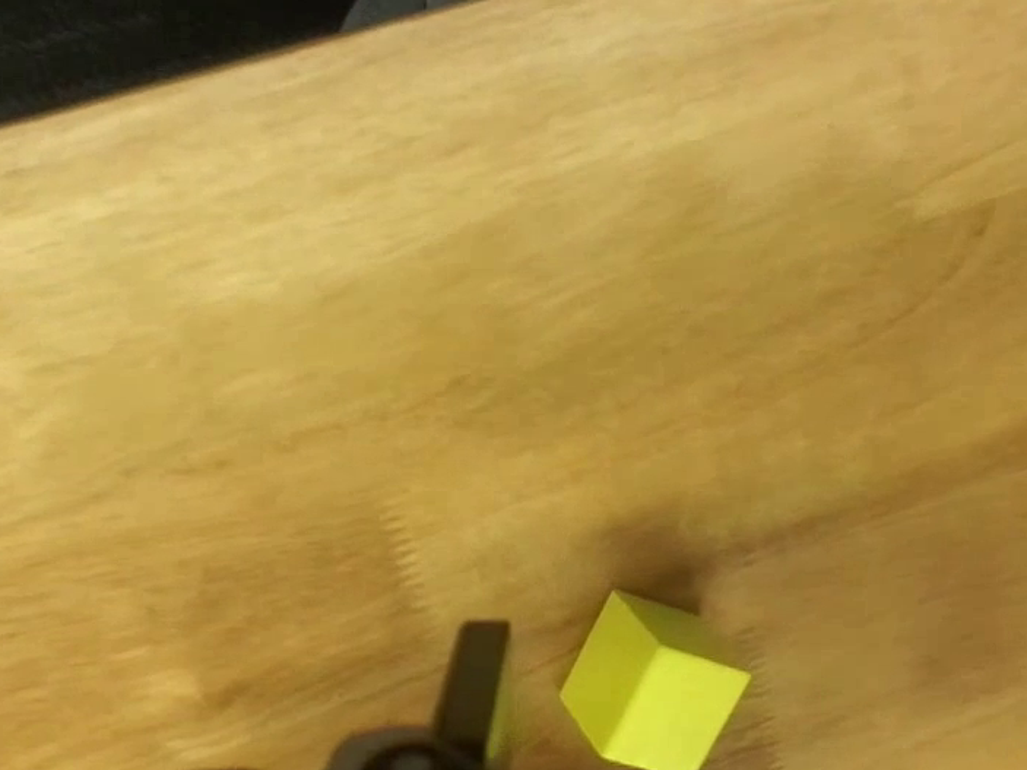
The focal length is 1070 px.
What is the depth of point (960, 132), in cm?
25.5
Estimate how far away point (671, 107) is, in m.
0.236
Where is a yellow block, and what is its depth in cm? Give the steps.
Pixel: (655, 684)
Edge pixels: (612, 759), (692, 616)
Size in pixels = √((692 - 612)² + (759 - 616)²) = 164 px
Physical size ≈ 4.3 cm
Distance from the camera = focal length × physical size / size in pixels = 1070 × 4.3 / 164 = 28.1 cm
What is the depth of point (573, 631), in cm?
28.4
